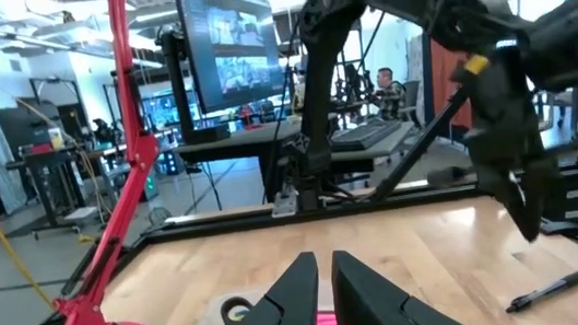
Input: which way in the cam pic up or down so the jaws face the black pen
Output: Down.
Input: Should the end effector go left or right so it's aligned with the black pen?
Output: Right.
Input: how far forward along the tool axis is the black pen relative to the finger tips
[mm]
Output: 244 mm.
